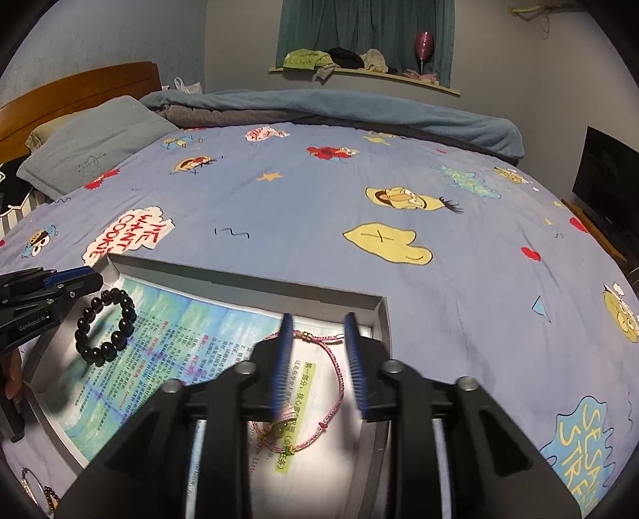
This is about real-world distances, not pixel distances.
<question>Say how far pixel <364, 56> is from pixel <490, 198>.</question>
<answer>I get 84.0 inches.</answer>
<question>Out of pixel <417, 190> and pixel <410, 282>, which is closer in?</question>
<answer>Closer: pixel <410, 282></answer>
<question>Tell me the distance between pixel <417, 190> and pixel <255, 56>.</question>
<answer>Roughly 84.0 inches in a straight line.</answer>
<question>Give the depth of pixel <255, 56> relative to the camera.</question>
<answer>The depth is 60.4 inches.</answer>
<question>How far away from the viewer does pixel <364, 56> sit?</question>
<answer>Around 64.1 inches.</answer>
